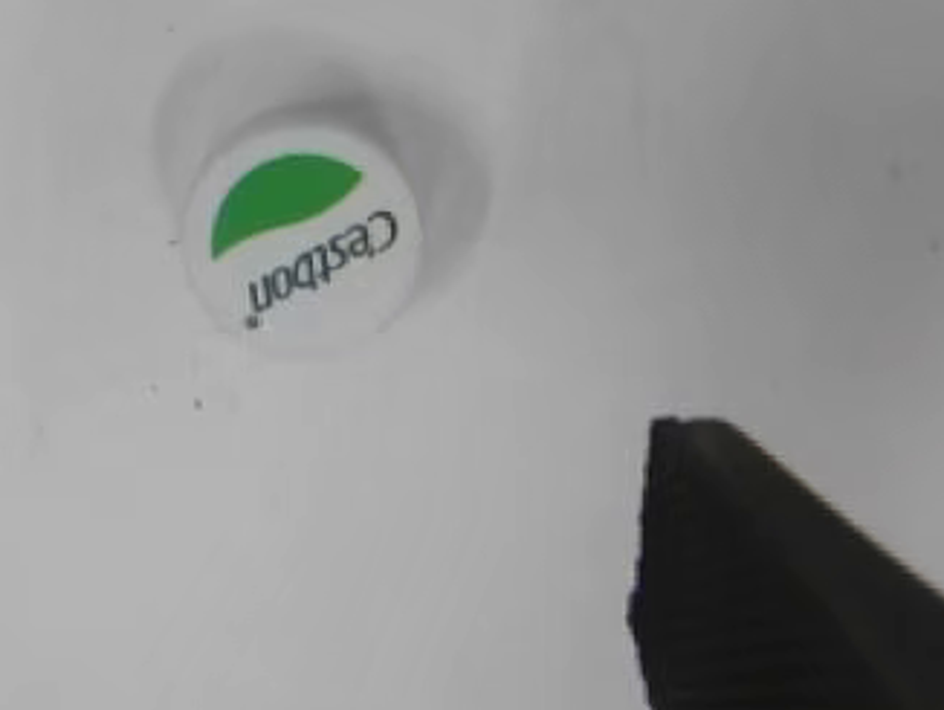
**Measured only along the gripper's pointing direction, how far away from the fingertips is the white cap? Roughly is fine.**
6 centimeters

